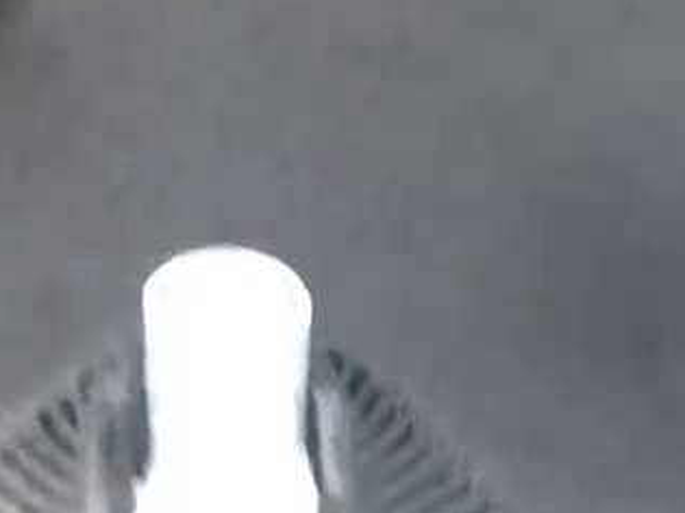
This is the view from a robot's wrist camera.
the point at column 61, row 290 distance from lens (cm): 25.1
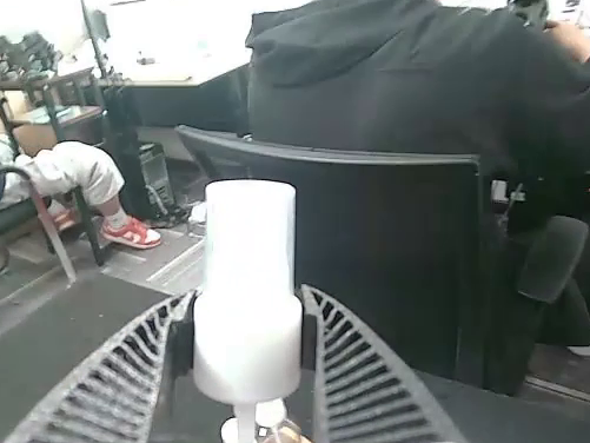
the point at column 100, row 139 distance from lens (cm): 215.6
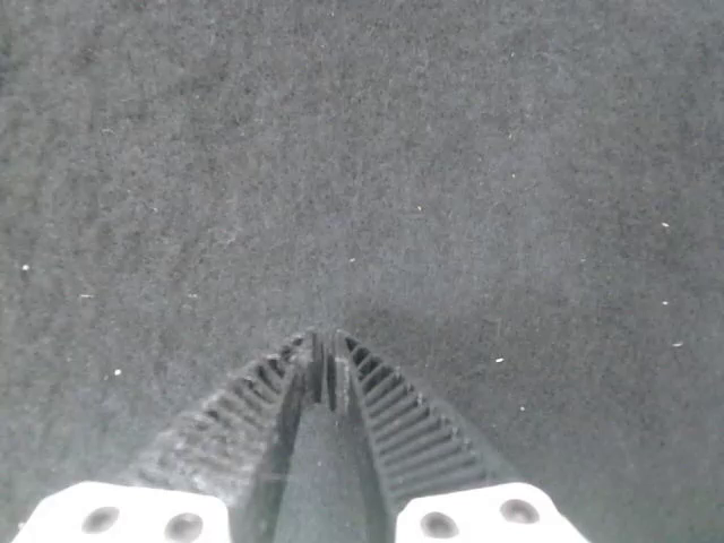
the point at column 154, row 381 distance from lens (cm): 14.0
